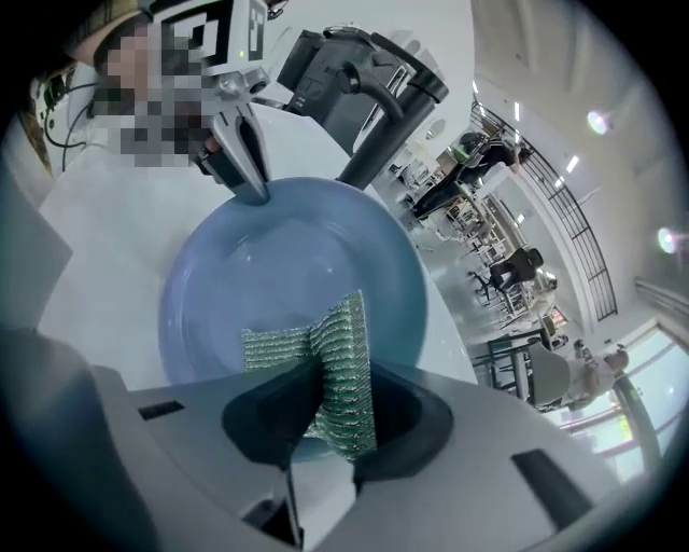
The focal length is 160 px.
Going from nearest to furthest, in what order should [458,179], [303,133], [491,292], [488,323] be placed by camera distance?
[303,133]
[458,179]
[488,323]
[491,292]

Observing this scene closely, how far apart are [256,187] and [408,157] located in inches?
129.68

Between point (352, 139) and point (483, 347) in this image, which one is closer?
point (352, 139)

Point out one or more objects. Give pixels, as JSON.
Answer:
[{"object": "scrubber", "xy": [323, 361]}, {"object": "plate", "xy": [280, 270]}]

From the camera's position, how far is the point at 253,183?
5.27 inches

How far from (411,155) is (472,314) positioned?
2.720m

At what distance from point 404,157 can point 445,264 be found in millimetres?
2049

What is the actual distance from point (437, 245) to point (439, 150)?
9.010 ft

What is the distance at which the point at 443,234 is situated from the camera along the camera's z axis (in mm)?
2406

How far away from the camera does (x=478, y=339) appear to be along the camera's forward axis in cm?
145.7

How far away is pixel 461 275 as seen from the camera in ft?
6.577

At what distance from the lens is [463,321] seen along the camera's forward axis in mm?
1400

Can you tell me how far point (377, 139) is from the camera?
0.475 feet

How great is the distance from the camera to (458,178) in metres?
1.228

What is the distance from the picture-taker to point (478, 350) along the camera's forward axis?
134.7cm

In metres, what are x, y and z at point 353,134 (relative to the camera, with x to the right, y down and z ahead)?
(0.093, -1.027, 0.936)

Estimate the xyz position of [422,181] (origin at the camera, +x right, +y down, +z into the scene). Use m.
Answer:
(1.738, -2.038, 2.935)

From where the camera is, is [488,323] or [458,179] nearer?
[458,179]
